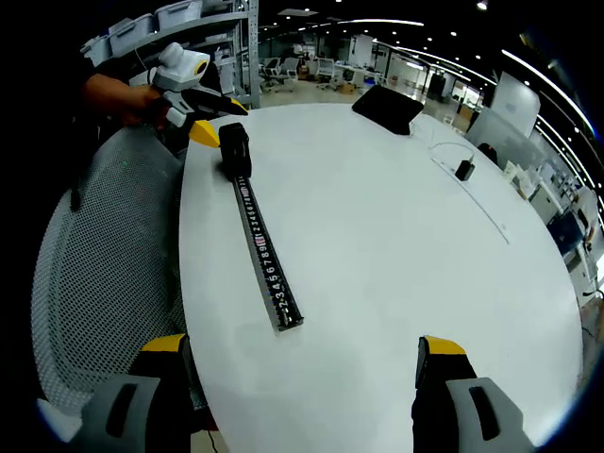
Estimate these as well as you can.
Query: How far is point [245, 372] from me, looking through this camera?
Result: 149 millimetres
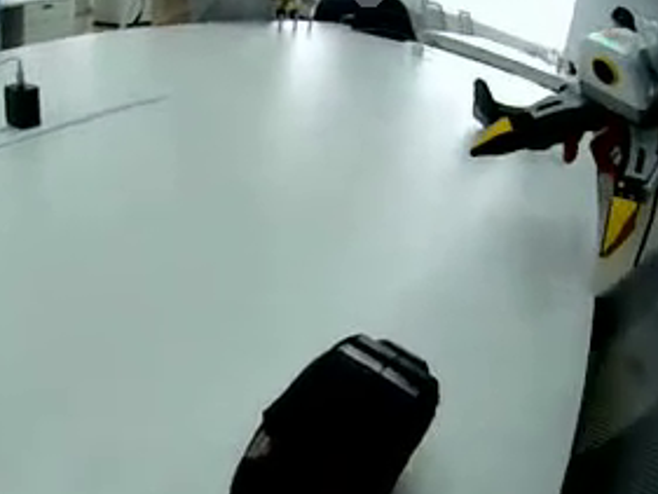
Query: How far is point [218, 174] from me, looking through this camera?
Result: 461 millimetres
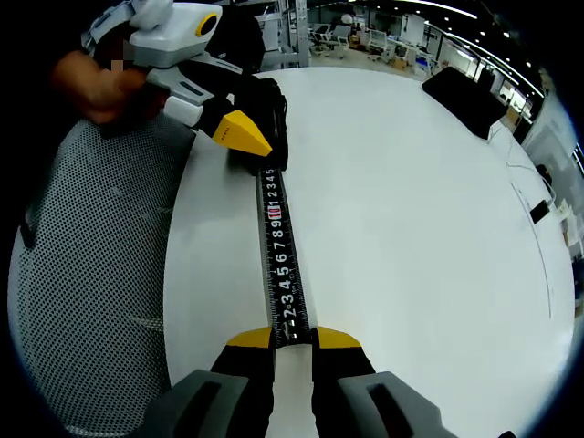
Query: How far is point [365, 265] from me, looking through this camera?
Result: 142 millimetres
